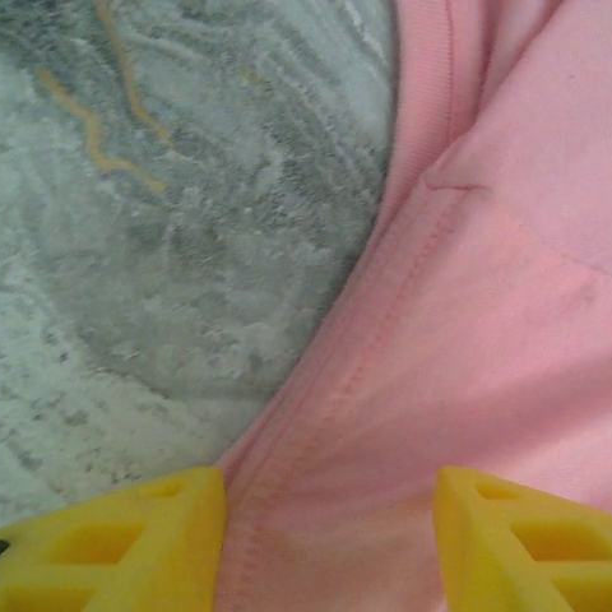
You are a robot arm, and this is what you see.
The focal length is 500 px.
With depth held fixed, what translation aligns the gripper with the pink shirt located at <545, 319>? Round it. 2 in right and 1 in up to line up with the pink shirt located at <545, 319>.
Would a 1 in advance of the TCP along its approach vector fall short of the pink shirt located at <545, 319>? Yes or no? Yes
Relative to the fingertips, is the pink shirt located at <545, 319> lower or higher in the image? In the image, the pink shirt located at <545, 319> appears higher than the fingertips.
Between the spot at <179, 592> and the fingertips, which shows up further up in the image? The fingertips are further up in the image.
